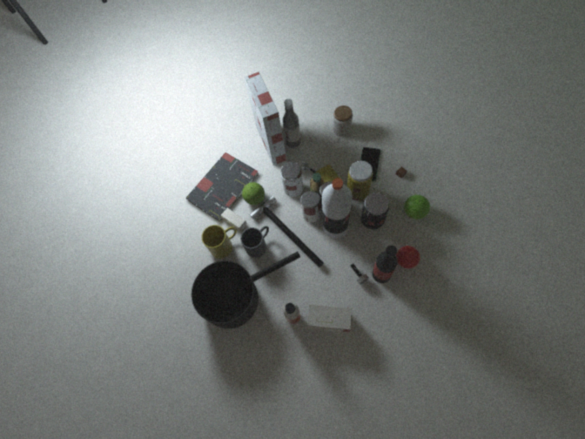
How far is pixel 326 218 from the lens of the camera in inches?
50.47

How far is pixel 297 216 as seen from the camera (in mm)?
1450

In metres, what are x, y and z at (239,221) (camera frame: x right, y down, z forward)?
(-0.190, 0.007, 1.423)

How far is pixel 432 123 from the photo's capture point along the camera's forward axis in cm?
156.9

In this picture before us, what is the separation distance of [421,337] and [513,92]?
3.334ft

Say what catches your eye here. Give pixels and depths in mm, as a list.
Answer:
- book (222, 185): 1507 mm
- hammer (285, 229): 1405 mm
- can (311, 206): 1325 mm
- mug (216, 238): 1431 mm

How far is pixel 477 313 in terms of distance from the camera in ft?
4.161

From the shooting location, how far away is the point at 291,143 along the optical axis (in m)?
1.545

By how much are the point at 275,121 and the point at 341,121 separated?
29.1 centimetres

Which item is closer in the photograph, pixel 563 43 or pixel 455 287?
pixel 455 287

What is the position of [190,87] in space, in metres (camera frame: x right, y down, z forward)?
(-0.456, -0.587, 1.752)

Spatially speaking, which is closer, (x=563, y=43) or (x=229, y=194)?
(x=229, y=194)

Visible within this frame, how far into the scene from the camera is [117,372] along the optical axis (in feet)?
4.156

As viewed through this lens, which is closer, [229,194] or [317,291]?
[317,291]

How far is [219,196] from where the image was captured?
1489 mm

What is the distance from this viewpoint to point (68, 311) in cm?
136.4

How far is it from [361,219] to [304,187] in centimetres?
24.7

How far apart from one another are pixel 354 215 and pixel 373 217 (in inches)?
5.07
